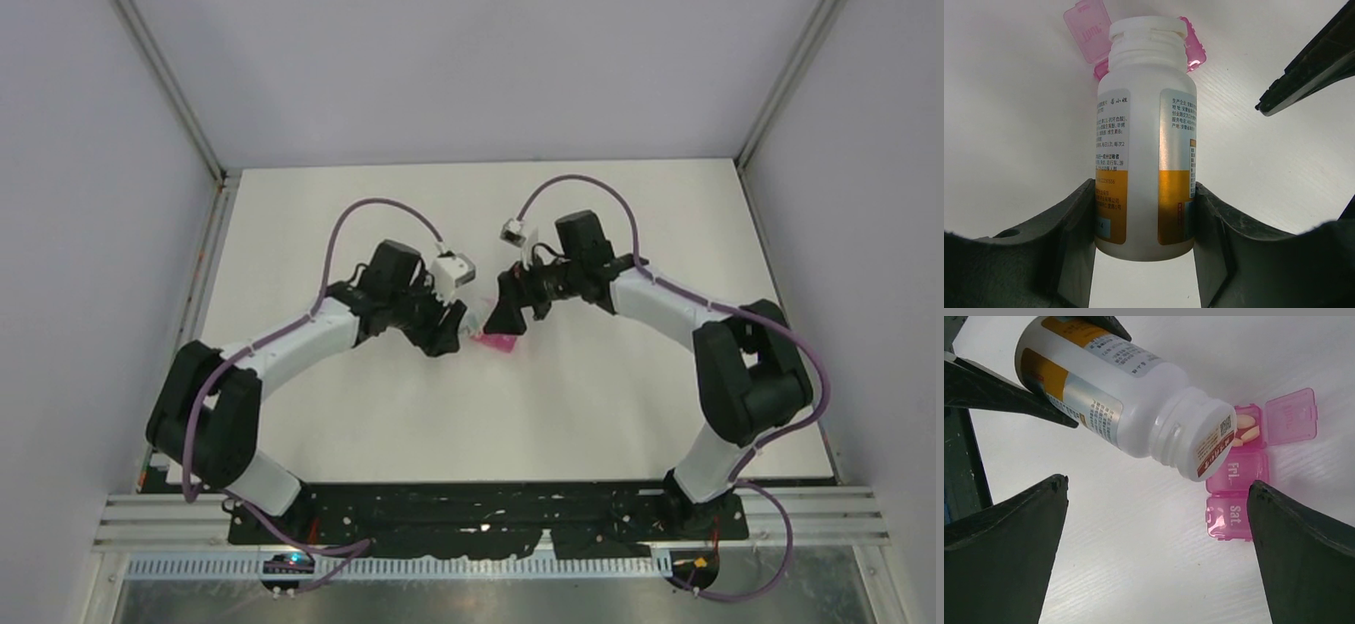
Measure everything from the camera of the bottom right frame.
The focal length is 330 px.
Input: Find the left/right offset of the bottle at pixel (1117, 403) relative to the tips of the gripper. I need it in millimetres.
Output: Roughly 17 millimetres left for the bottle at pixel (1117, 403).
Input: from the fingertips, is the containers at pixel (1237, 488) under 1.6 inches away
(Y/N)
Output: N.
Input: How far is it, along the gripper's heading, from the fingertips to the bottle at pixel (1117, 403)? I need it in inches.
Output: Approx. 1 inch.
